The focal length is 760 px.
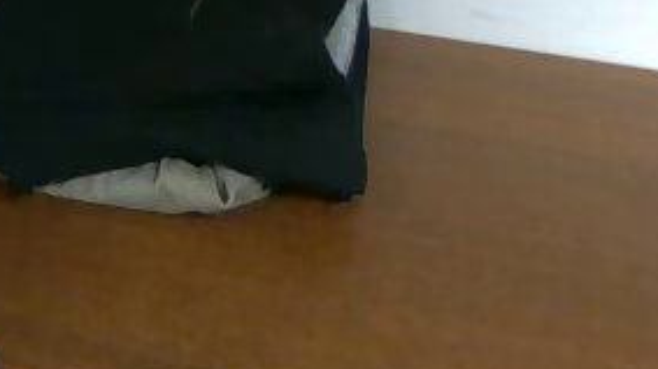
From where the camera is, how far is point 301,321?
348 mm

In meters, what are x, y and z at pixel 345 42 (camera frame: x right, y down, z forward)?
(0.012, -0.093, 0.492)

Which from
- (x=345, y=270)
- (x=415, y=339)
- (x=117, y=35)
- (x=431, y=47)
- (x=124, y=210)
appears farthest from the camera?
(x=431, y=47)

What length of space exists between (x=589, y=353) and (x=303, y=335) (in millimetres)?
127

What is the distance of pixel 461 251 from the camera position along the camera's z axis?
1.287 ft

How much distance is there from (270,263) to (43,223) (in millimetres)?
120

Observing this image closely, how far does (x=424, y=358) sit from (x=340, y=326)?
0.040 meters

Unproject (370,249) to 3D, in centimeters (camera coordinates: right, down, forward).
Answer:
(2.2, 3.3, 39.2)

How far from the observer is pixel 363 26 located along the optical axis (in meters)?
0.579

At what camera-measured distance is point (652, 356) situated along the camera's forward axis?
0.336m

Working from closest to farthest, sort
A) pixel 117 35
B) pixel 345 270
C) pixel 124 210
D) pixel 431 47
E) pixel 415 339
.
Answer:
pixel 415 339 → pixel 345 270 → pixel 124 210 → pixel 117 35 → pixel 431 47

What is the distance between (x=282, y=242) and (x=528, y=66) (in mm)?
288

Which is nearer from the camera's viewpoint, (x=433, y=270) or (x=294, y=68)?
(x=433, y=270)

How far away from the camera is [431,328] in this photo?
0.346 m

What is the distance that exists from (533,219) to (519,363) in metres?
0.109

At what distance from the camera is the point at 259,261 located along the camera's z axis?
0.381 m

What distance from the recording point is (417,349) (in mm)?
337

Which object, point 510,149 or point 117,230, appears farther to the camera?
point 510,149

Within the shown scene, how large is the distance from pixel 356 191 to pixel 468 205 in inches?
2.71

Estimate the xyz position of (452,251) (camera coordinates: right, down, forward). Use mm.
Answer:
(64, 34, 392)

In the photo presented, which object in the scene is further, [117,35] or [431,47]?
[431,47]

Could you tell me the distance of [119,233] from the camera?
0.395 meters

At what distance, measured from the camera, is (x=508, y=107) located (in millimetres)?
521
